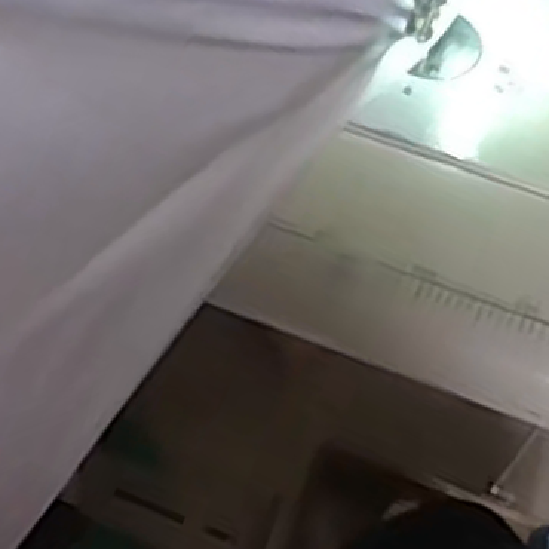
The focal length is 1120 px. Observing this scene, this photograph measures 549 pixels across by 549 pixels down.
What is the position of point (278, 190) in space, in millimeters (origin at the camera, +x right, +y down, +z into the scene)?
(2, -41, 552)

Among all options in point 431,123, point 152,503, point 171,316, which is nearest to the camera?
point 171,316

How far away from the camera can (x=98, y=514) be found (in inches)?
49.22

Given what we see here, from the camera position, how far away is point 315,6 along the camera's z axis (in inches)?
25.96

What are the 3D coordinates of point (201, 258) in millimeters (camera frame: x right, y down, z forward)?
(-34, -7, 519)

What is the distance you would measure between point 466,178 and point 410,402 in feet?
2.185

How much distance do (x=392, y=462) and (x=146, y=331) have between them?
0.768 meters

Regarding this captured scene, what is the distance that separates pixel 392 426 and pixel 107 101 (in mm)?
718

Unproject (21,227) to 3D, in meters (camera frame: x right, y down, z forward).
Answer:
(-0.119, -0.022, 0.523)

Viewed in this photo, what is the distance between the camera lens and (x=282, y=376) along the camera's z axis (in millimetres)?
1249

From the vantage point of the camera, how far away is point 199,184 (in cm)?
54.3

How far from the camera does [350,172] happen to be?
1.911 feet

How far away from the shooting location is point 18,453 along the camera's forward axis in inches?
18.28

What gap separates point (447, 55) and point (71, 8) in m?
0.219

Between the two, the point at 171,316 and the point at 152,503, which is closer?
the point at 171,316

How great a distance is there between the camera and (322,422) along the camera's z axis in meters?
1.233

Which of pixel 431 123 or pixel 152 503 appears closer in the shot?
pixel 431 123

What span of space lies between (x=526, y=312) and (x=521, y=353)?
0.020 meters

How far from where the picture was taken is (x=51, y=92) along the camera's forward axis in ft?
1.901

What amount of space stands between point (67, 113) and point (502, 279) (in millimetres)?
237

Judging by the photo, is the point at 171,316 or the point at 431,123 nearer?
the point at 171,316

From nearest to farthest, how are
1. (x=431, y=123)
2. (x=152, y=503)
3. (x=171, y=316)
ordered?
(x=171, y=316) → (x=431, y=123) → (x=152, y=503)

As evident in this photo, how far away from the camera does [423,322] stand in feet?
1.824
